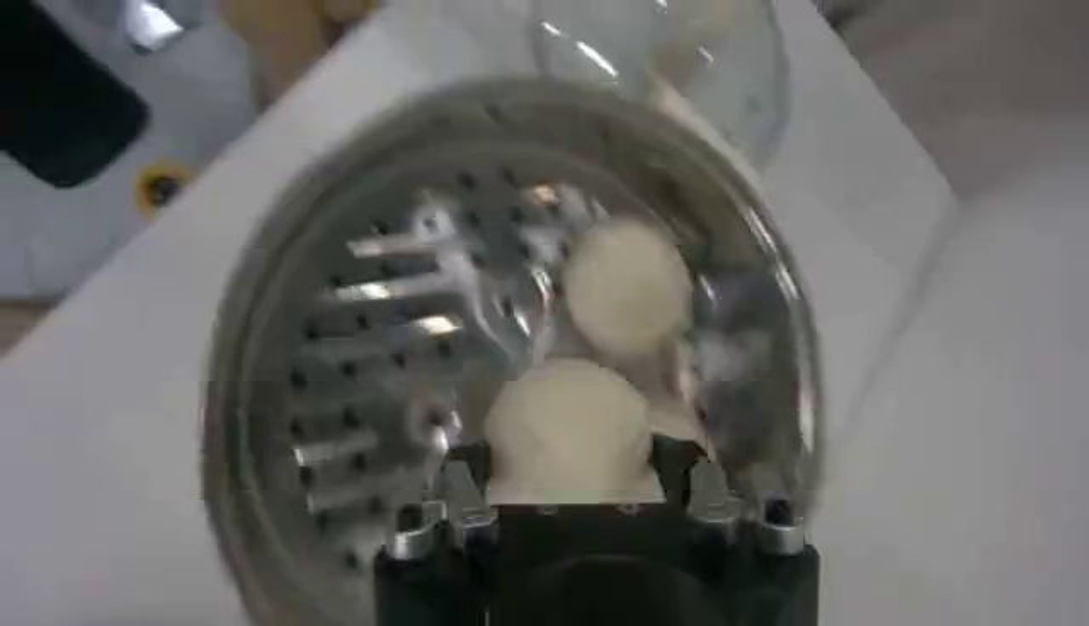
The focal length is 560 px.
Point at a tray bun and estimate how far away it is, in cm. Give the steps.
Location: (625, 283)
Opposite edges: (596, 225), (659, 351)
Size in pixels = √((659 − 596)² + (351 − 225)²) = 141 px
True size ≈ 8.0 cm
Depth = focal length × true size / size in pixels = 560 × 8.0 / 141 = 31.8 cm
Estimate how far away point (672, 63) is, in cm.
50.5
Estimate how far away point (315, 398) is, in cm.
27.2
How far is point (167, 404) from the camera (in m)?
0.371
